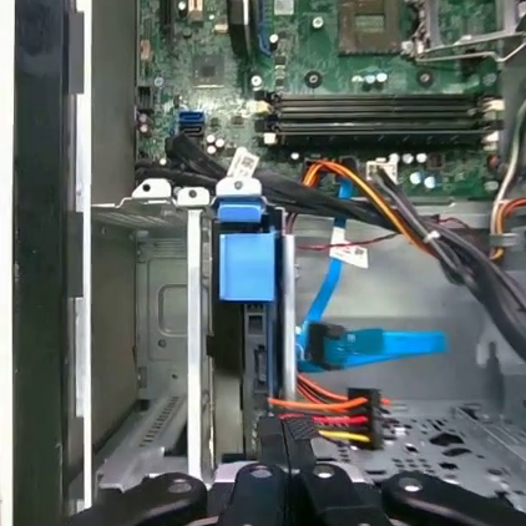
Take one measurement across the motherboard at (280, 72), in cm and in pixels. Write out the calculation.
Actual size ≈ 24.4 cm
Opposite edges: (138, 72), (499, 72)
Size in the image = 499 − 138 = 361 px
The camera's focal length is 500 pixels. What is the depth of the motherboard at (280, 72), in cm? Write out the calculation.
Depth = focal length × actual size ÷ size in the image = 500 × 24.4 ÷ 361 = 33.8 cm
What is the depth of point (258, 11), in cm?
31.4
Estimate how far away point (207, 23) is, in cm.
33.7
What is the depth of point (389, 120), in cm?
31.9
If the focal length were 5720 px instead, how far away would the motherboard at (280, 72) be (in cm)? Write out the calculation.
Depth = focal length × actual size ÷ size in the image = 5720 × 24.4 ÷ 361 = 386.6 cm
